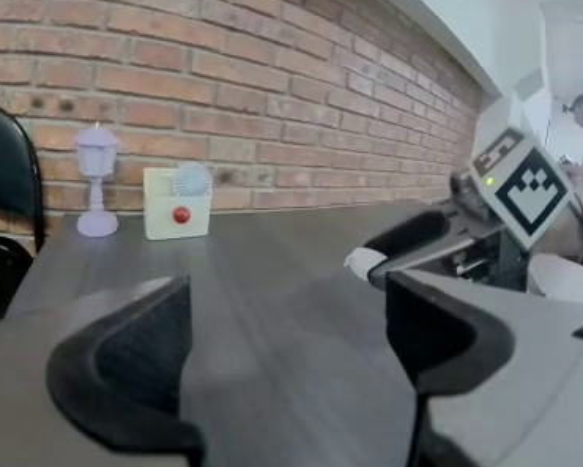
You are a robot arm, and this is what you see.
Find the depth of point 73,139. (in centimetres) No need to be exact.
33 cm.
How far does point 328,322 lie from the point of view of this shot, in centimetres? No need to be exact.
32 cm.
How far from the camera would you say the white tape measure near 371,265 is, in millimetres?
231 mm.
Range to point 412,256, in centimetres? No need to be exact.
20 cm.
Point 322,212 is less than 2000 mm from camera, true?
Yes.
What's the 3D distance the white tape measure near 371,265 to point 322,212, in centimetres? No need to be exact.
47 cm.
